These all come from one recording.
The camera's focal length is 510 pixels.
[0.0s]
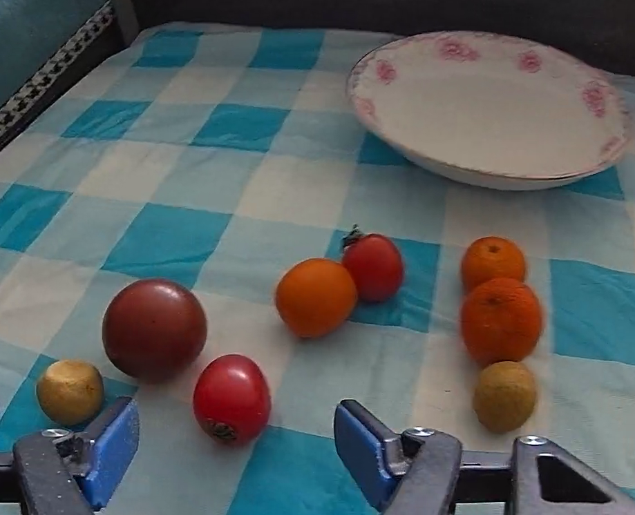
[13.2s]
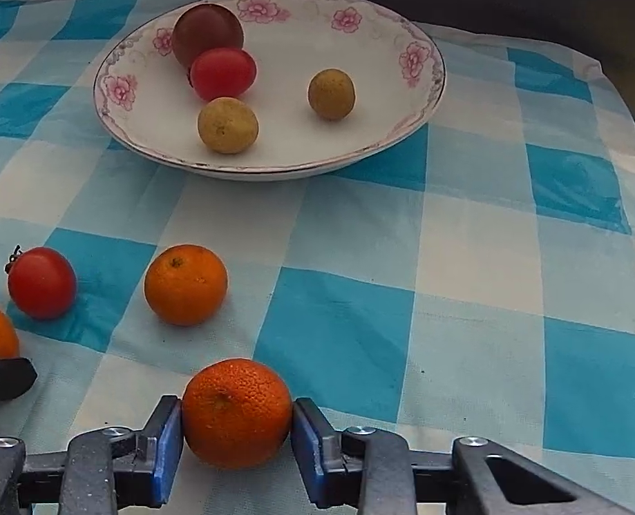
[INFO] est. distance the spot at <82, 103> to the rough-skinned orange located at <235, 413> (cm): 24.2
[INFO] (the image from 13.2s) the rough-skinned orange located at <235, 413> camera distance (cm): 12.5
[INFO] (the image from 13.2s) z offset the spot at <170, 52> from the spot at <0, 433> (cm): 13.1
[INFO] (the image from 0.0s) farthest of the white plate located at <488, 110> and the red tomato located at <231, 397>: white plate
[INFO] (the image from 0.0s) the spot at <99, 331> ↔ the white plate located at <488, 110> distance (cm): 27.5
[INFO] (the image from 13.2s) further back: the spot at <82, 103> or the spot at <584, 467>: spot at <82, 103>
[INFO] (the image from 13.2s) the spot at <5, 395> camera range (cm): 15.5
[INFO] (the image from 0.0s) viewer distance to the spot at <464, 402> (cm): 19.2
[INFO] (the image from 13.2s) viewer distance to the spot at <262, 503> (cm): 15.2
